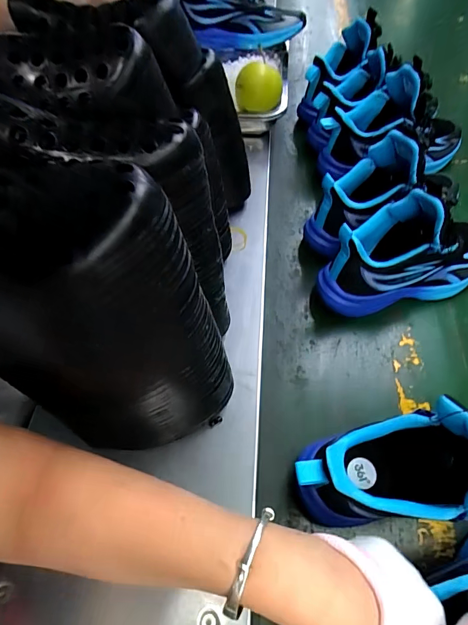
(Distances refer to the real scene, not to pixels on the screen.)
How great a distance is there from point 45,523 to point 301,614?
154mm

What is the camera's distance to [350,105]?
588 millimetres

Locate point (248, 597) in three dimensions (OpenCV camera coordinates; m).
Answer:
(0.008, 0.162, 0.216)

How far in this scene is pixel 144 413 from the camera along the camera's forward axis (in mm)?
314

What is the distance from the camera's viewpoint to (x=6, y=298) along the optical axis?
20.9 centimetres

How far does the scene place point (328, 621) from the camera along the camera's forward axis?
203mm

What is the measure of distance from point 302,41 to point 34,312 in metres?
0.927

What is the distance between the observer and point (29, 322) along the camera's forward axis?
22.3 cm

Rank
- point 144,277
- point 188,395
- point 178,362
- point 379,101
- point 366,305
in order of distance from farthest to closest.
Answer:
1. point 379,101
2. point 366,305
3. point 188,395
4. point 178,362
5. point 144,277

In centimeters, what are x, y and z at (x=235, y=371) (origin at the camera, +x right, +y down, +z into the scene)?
(0.1, 6.6, 42.1)

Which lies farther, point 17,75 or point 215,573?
point 17,75

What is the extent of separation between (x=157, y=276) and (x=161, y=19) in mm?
272

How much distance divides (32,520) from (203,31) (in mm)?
817

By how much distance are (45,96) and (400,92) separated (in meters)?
0.500

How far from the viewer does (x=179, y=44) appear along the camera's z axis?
36.5 centimetres

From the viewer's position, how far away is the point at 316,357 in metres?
0.454

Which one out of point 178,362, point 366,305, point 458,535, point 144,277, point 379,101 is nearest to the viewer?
point 144,277

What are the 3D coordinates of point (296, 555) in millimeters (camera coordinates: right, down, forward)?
(36, 141, 221)

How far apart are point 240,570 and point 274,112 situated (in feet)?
2.008

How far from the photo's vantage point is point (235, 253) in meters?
0.522

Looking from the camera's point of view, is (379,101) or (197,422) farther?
(379,101)

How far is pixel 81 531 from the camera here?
0.228m

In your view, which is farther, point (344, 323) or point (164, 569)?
point (344, 323)
